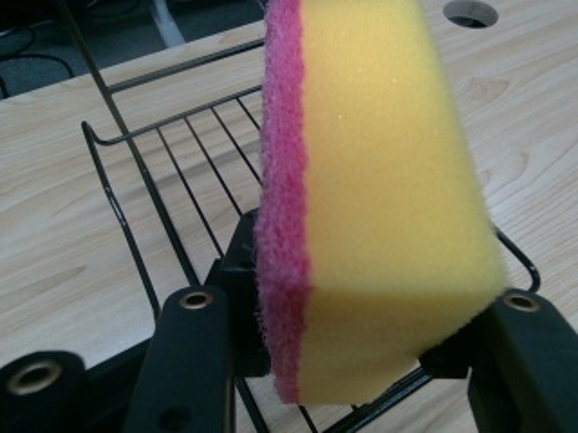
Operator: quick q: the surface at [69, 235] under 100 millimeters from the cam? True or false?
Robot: false
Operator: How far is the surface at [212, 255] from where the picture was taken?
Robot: 22.8 centimeters
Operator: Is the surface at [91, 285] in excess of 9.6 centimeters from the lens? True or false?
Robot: true
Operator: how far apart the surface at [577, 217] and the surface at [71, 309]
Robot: 29.8 centimeters
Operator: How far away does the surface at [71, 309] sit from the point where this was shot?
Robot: 21.1 centimeters
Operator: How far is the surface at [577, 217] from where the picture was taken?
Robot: 23.4 centimeters
